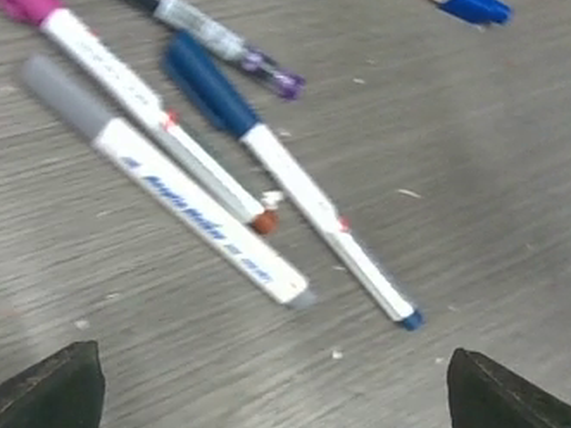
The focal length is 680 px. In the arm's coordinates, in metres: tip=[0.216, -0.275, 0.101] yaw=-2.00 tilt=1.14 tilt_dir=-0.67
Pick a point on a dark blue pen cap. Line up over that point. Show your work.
Dark blue pen cap: pixel (185, 64)
Spot straight below the gripper: (155, 379)
Gap right in the image ≈ 0.001 m
Gap up in the image ≈ 0.107 m
Image right, in the arm's axes = (cos(yaw), sin(yaw)) = (cos(-2.00), sin(-2.00)) = (-0.416, -0.909)
Image up, in the arm's axes = (-sin(yaw), cos(yaw)) = (0.909, -0.416)
Move = gap right · image right + gap up · image up = 0.001 · (-0.416, -0.909) + 0.107 · (0.909, -0.416) = (0.097, -0.045) m
Target = tip + move = (0.216, -0.275) + (0.097, -0.045) = (0.313, -0.320) m
Distance to move = √(0.097² + (-0.045)²) = 0.107 m
Lined up before the move (within 0.02 m)? 0.107 ≥ 0.02, so no
